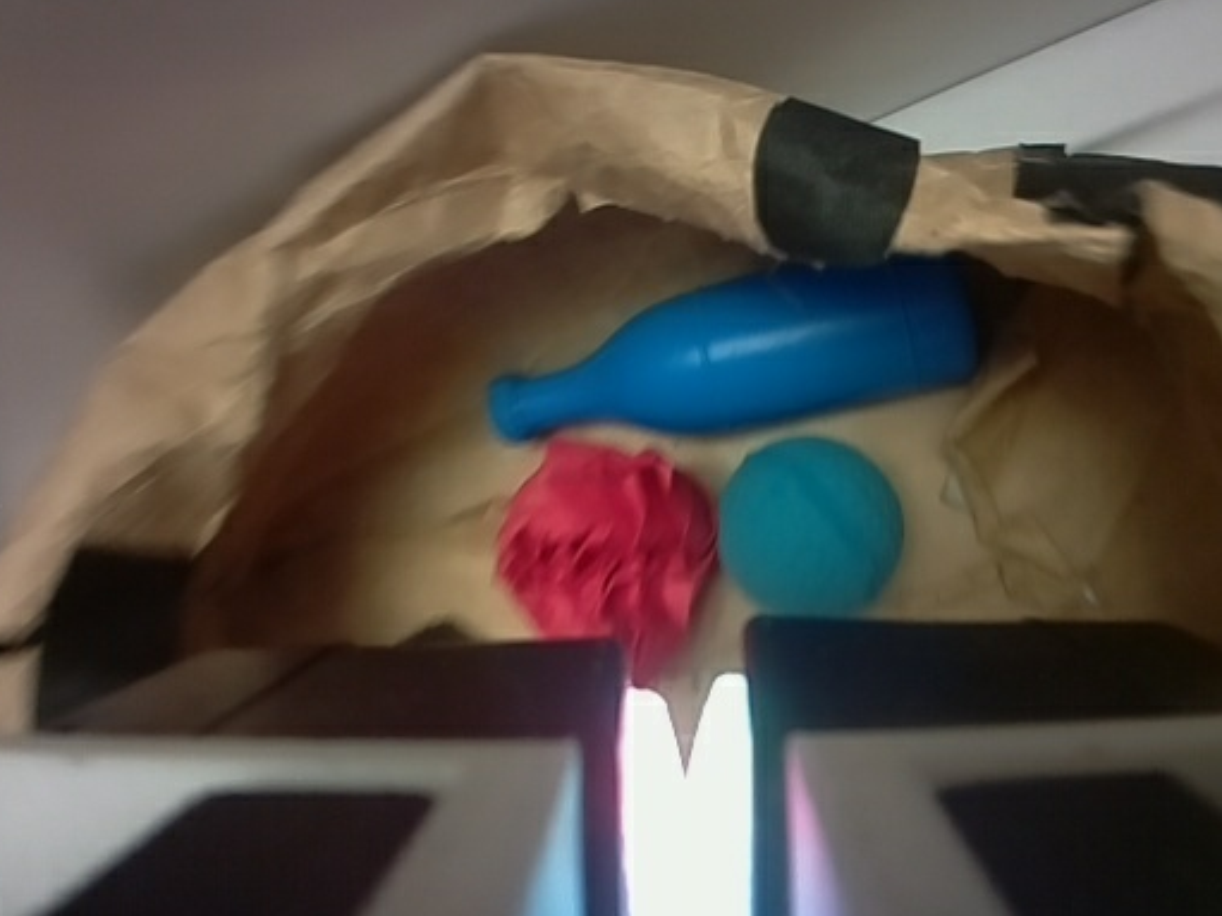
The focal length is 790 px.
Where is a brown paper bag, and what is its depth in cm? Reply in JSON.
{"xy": [288, 340], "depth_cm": 12.4}
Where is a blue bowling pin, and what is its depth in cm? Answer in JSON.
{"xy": [740, 355], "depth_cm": 17.0}
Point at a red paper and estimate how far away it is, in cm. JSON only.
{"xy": [611, 546], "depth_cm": 16.8}
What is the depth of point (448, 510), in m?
0.203
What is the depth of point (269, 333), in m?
0.121
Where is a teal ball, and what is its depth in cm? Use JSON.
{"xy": [811, 524], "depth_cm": 16.4}
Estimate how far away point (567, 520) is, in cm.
17.0
